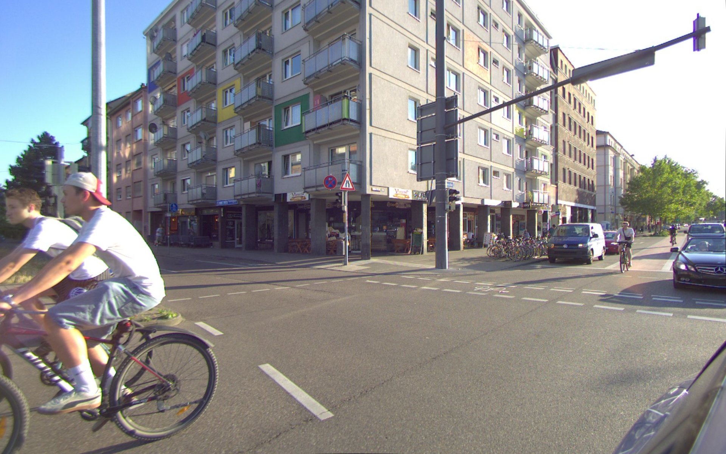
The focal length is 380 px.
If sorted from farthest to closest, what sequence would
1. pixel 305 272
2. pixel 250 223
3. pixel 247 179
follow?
pixel 250 223 → pixel 247 179 → pixel 305 272

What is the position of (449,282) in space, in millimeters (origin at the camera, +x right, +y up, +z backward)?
(2712, -1705, -11111)

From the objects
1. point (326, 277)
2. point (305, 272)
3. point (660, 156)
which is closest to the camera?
point (326, 277)

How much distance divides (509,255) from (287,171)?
13270mm

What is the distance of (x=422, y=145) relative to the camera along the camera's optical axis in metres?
16.7

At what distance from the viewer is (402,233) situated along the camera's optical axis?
24.2 metres

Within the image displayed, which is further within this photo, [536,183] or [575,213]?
[575,213]

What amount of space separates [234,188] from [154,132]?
1584cm

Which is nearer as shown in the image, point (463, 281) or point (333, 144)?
point (463, 281)

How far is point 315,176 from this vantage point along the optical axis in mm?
19069

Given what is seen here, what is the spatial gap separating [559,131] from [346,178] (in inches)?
1355

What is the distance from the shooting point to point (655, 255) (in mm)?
20961

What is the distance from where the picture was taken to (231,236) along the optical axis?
2902 cm

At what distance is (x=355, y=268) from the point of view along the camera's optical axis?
1531cm

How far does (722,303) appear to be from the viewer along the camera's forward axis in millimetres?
7411

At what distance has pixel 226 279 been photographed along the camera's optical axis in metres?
12.1

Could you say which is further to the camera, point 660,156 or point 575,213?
point 660,156

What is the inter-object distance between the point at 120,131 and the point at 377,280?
45.9m

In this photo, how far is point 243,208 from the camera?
2577 centimetres

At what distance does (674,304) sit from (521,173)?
88.5 feet

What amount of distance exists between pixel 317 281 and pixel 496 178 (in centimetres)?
2135

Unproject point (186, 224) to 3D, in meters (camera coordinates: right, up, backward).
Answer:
(-14.67, -0.18, -32.12)

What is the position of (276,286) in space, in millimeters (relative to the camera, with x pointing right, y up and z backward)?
(-2300, -1719, -10556)
